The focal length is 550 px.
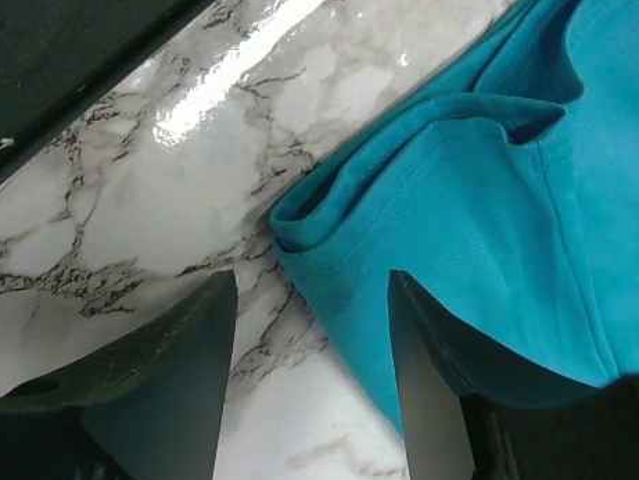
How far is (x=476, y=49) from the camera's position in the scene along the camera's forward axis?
0.179m

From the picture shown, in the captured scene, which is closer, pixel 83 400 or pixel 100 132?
pixel 83 400

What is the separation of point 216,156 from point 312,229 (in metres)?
0.033

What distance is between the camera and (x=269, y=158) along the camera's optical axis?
0.156m

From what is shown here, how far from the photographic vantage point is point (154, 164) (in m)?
0.141

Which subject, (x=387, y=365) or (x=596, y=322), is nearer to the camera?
(x=387, y=365)

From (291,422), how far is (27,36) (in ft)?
0.444

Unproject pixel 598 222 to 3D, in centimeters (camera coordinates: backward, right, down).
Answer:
(-21.4, 11.2, -0.7)

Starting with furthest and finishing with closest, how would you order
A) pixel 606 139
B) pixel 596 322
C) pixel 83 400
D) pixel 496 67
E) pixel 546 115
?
pixel 596 322
pixel 606 139
pixel 496 67
pixel 546 115
pixel 83 400

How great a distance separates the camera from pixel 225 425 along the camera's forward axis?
0.171m

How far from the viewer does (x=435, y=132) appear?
0.168 meters

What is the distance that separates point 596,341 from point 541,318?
0.038 m

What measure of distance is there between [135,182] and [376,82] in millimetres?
79

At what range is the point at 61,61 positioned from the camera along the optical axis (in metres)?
0.125

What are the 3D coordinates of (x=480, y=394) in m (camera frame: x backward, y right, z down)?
(-0.067, 0.020, 0.019)

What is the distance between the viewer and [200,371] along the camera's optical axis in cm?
11.1

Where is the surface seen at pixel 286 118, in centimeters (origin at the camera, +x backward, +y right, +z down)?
(-15.6, -1.0, -3.5)

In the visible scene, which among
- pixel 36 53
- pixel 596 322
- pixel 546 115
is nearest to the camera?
pixel 36 53

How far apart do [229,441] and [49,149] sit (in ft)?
0.334

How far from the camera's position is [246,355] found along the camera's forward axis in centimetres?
16.8

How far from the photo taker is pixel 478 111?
16.7 cm
